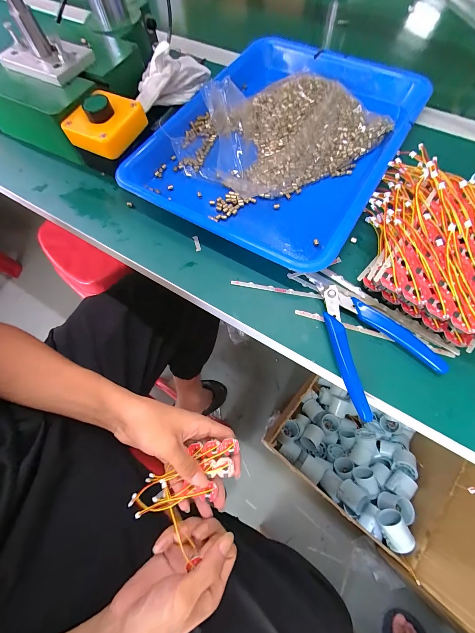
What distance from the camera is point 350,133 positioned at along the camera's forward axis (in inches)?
11.92

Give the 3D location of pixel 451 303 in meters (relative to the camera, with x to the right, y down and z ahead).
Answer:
(0.164, -0.010, 0.198)

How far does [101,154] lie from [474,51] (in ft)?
2.73

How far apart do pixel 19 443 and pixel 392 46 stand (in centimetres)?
125.2

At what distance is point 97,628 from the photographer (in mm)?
231

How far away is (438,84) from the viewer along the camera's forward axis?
0.64 m

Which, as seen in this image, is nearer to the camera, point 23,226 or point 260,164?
point 260,164

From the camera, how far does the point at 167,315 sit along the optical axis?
0.42m

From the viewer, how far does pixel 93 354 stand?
41.4 centimetres

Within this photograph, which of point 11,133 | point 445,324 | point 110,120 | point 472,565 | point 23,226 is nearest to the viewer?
point 445,324

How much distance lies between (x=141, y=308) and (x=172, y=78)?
303 millimetres

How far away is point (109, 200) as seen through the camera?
30.2 cm

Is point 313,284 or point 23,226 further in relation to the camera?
point 23,226

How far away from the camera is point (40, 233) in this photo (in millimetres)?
633

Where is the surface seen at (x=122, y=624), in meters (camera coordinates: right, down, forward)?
(-0.101, 0.269, 0.225)

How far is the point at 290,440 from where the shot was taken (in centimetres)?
75.5

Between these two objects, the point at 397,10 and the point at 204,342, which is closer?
the point at 204,342

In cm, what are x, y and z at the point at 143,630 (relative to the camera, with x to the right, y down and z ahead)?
(-8.0, 26.8, 22.0)

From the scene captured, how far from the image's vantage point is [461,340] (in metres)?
0.21

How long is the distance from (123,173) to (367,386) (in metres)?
0.32

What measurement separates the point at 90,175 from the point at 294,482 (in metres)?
0.91

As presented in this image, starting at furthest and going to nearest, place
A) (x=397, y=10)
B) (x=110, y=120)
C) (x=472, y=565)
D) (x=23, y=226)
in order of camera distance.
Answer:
(x=23, y=226) → (x=397, y=10) → (x=472, y=565) → (x=110, y=120)

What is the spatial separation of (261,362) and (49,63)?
0.81m
